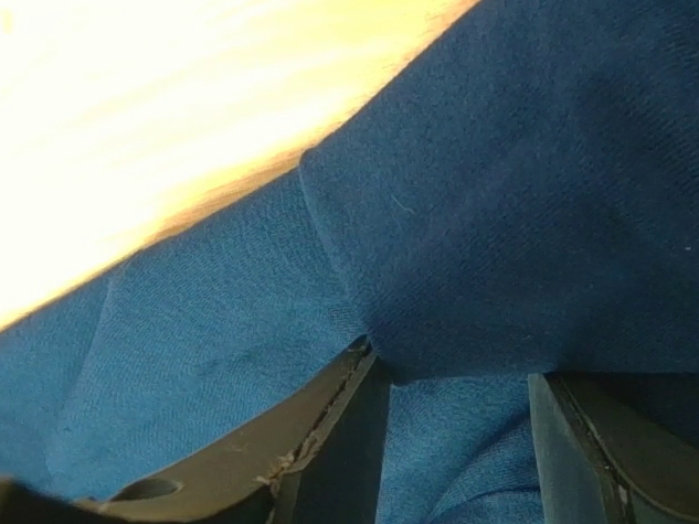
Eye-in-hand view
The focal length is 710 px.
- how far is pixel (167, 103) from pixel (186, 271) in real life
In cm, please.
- 4.2 centimeters
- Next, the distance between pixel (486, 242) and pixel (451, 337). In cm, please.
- 2.2 centimeters
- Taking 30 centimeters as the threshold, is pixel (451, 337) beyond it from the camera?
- No
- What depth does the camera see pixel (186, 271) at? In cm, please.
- 18.4 centimeters
